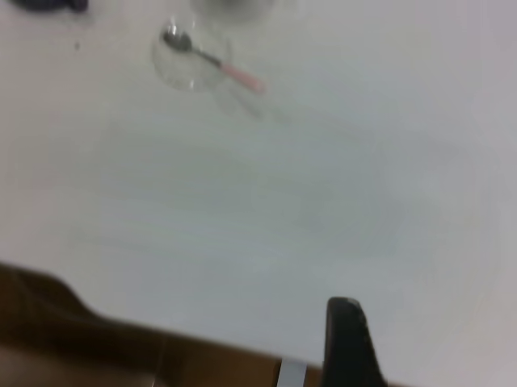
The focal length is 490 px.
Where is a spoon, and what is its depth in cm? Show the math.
Location: (176, 39)
Edges: (164, 31), (260, 93)
Size in the image = √((260 - 164)² + (93 - 31)²) = 114 px
Actual size ≈ 12.9 cm
Depth = focal length · actual size / size in the image = 490 · 12.9 / 114 = 55.4 cm
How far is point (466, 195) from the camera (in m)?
0.51
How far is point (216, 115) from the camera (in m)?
0.52
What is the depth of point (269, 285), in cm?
45.7
